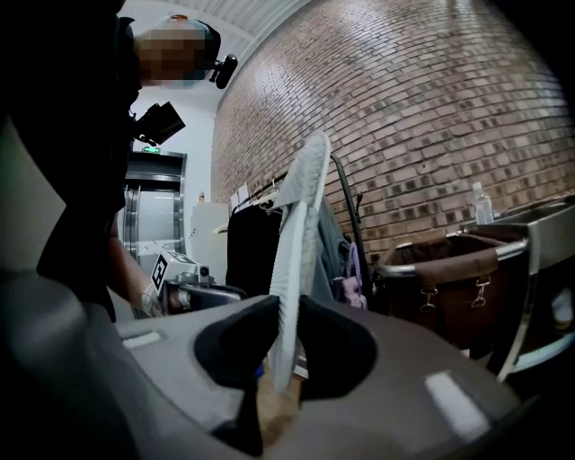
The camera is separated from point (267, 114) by 118.5 cm.
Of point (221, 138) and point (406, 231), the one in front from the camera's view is point (406, 231).
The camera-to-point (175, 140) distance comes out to 207.4 cm.
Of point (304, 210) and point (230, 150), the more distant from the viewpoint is point (230, 150).
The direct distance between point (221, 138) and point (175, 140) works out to 112.7 cm.
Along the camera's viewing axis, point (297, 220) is 11.6 cm out.
